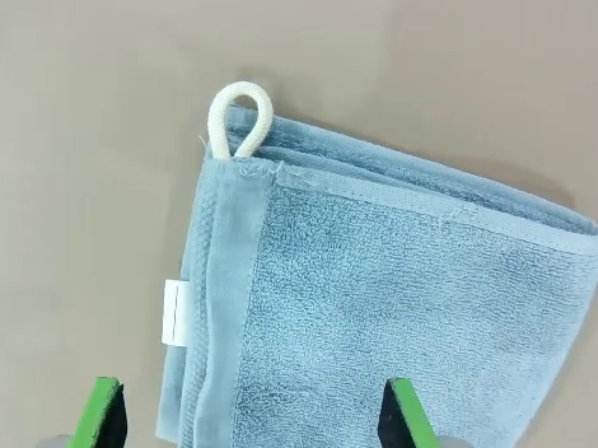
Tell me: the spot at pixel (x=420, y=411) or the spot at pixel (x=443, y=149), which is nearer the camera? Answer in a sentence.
Of the spot at pixel (x=443, y=149) and the spot at pixel (x=420, y=411), the one nearer the lens is the spot at pixel (x=420, y=411).
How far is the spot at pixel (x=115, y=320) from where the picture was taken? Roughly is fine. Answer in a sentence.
The camera sees the spot at pixel (x=115, y=320) at a depth of 22 cm.
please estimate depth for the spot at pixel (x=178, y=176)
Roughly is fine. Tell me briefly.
The spot at pixel (x=178, y=176) sits 19 cm from the camera.
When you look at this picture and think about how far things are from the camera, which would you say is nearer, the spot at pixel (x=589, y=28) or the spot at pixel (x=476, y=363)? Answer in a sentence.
Out of the spot at pixel (x=589, y=28) and the spot at pixel (x=476, y=363), closest to the camera is the spot at pixel (x=589, y=28).
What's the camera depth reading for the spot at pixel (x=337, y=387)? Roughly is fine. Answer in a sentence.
The distance between the lens and the spot at pixel (x=337, y=387) is 20 cm.
